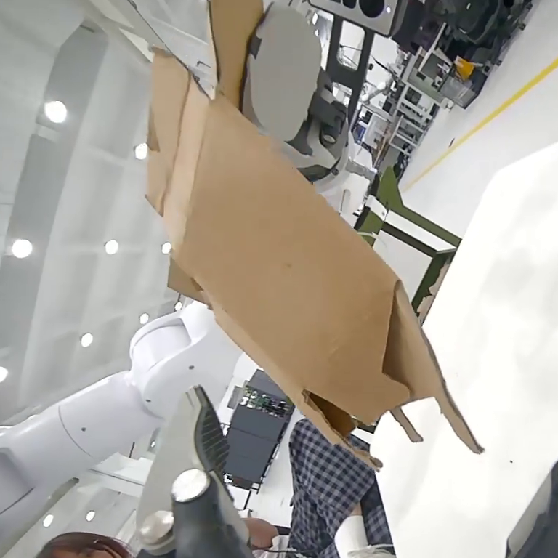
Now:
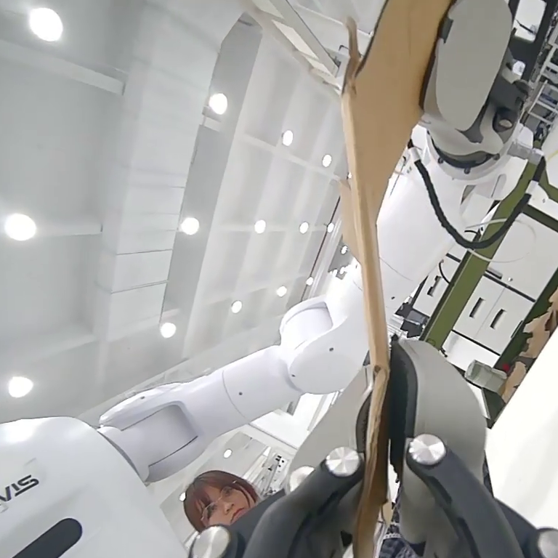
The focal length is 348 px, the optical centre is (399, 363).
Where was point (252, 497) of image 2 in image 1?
[121, 555]
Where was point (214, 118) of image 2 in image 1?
[51, 127]
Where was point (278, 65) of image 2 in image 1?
[127, 74]
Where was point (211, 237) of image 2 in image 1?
[48, 261]
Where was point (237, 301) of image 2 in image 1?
[86, 333]
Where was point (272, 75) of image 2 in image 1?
[120, 84]
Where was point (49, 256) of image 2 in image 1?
out of view
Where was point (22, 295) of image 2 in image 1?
out of view
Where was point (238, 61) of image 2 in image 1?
[79, 67]
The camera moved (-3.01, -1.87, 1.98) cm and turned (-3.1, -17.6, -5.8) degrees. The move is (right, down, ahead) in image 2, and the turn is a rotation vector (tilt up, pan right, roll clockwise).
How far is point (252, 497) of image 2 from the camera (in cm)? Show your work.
In image 1: (121, 555)
Lens distortion: too large to triangulate
Estimated depth ≈ 98.0 cm
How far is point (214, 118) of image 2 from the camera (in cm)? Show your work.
In image 1: (51, 127)
Lens distortion: too large to triangulate
Estimated depth ≈ 373.8 cm
